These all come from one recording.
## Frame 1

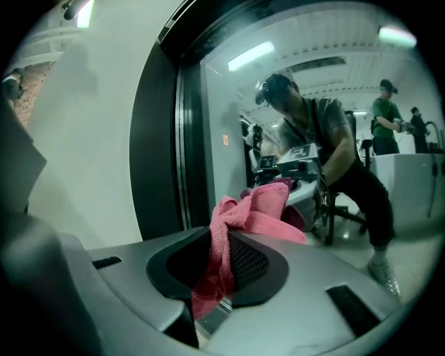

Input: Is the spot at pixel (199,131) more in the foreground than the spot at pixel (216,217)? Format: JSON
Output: {"result": false}
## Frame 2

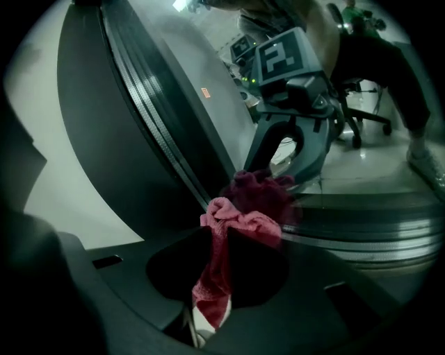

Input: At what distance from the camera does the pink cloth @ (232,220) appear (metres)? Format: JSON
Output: {"result_m": 0.101}
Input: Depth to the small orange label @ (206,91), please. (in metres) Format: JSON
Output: {"result_m": 0.205}
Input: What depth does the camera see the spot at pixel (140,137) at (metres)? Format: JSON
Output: {"result_m": 0.116}
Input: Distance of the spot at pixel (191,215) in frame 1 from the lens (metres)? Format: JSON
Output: {"result_m": 0.251}
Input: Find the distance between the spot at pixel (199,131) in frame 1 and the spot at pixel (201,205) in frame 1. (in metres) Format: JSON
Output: {"result_m": 0.209}
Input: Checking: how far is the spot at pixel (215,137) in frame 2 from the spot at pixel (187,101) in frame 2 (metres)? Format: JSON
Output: {"result_m": 0.087}
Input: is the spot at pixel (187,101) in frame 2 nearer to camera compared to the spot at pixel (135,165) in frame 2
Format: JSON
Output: {"result": false}
